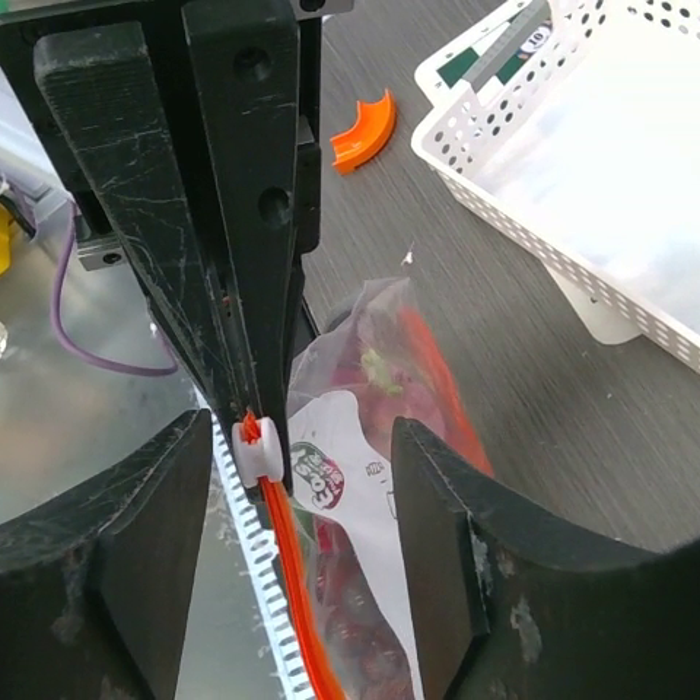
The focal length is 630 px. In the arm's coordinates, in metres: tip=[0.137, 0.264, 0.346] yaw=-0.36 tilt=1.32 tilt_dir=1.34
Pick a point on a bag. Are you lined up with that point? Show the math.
Bag: pixel (343, 484)
Spot straight below the gripper: (533, 551)
Offset right in the picture ≈ -0.015 m
Offset up in the picture ≈ -0.002 m
Picture right, in the arm's axes = (cos(yaw), sin(yaw)) = (cos(-0.36), sin(-0.36)) = (0.936, -0.352)
Picture up, in the arm's axes = (-sin(yaw), cos(yaw)) = (0.352, 0.936)
Move = offset right × picture right + offset up × picture up = -0.015 × (0.936, -0.352) + (-0.002) × (0.352, 0.936) = (-0.015, 0.003) m
Target = tip + move = (0.137, 0.264) + (-0.015, 0.003) = (0.122, 0.267) m
Distance to move = √((-0.015)² + 0.003²) = 0.015 m
Lined up (within 0.02 m)? 0.015 < 0.02, so yes
